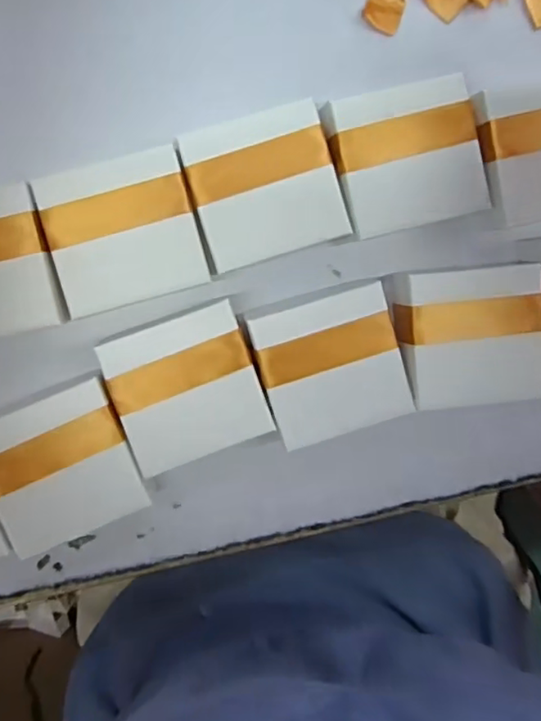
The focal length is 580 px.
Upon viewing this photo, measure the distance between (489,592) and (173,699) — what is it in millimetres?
215

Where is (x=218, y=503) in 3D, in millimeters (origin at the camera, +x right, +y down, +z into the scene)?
(-29, 76, 332)

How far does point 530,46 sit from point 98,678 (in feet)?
1.551

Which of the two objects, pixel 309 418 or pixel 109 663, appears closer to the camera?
pixel 309 418

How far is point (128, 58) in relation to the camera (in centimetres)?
28.6

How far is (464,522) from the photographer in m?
0.443

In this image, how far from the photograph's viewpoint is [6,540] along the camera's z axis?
290 mm

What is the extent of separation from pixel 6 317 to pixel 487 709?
26.3 centimetres

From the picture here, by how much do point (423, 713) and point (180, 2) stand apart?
0.341 meters

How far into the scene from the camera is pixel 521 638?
1.401ft

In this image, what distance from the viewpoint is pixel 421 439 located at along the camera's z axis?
1.136 feet

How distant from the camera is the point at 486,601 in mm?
389

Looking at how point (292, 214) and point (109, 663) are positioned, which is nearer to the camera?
point (292, 214)

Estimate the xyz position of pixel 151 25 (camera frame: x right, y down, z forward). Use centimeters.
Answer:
(-6.3, -17.7, 28.5)

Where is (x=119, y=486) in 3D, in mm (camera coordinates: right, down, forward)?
(-75, 60, 293)

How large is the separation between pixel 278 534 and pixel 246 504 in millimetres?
24

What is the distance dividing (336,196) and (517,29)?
0.460 feet

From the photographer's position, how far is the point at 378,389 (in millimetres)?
300

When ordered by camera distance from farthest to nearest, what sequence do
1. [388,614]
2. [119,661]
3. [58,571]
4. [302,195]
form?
[119,661]
[388,614]
[58,571]
[302,195]

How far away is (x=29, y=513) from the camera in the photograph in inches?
11.43

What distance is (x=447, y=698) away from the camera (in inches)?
10.17

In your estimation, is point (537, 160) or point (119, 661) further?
point (119, 661)

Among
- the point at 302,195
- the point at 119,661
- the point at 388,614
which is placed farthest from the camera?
the point at 119,661
